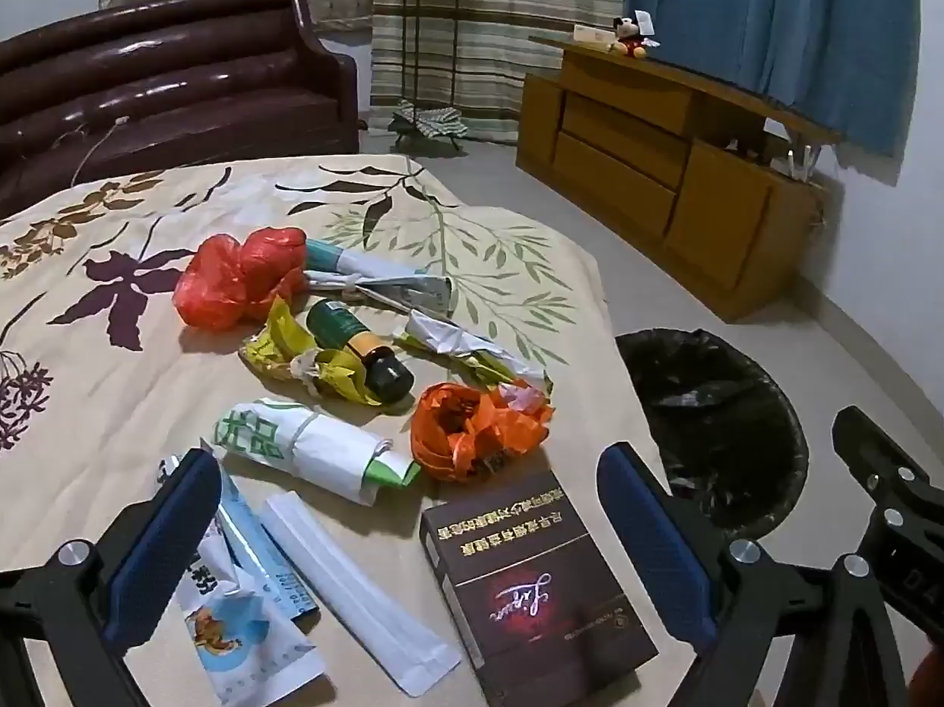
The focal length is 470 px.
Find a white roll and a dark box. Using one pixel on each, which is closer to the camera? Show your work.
White roll: pixel (310, 441), depth ≈ 17.7 cm
Dark box: pixel (534, 597), depth ≈ 13.0 cm
Comparison: 13.0 < 17.7
Answer: dark box
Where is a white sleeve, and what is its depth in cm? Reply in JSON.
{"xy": [356, 597], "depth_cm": 14.4}
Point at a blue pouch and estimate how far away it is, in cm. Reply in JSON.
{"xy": [238, 635], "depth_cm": 12.2}
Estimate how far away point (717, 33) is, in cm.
131.2
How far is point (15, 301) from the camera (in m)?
0.281
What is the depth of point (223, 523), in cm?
15.4
